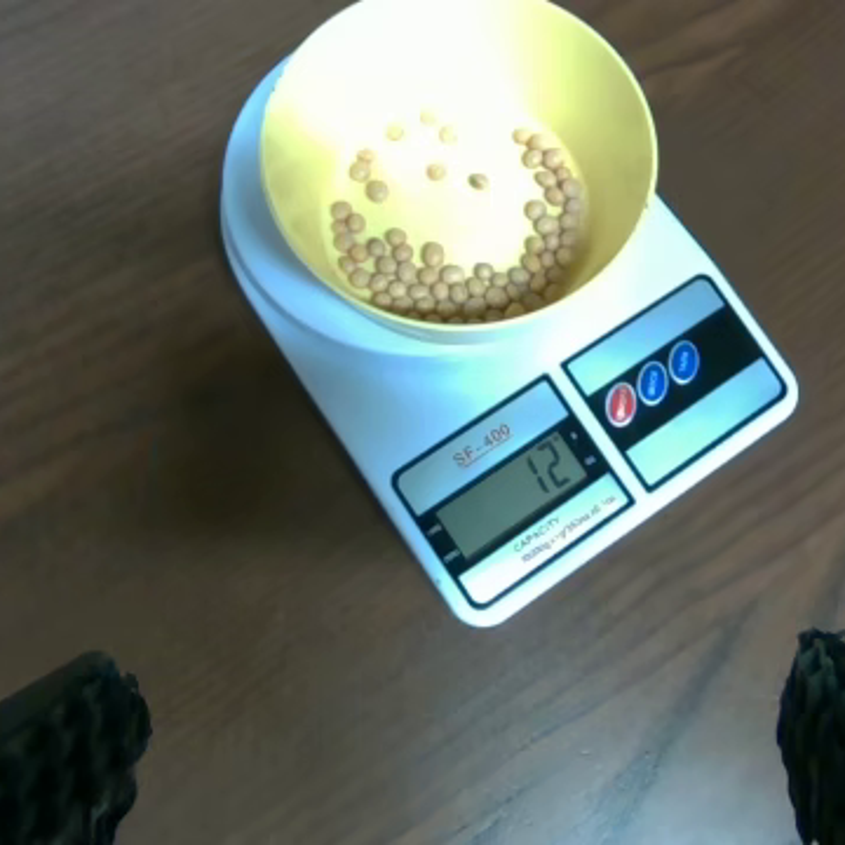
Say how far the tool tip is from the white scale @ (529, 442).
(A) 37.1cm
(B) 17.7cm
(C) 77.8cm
B
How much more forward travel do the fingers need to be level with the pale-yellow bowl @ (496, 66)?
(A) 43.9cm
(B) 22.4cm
B
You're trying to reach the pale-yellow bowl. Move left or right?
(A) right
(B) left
A
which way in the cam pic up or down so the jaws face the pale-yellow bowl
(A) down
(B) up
B
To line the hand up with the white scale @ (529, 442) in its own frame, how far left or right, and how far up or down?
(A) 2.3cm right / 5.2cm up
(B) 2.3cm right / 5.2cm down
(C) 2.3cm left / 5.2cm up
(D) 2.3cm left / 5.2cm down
B
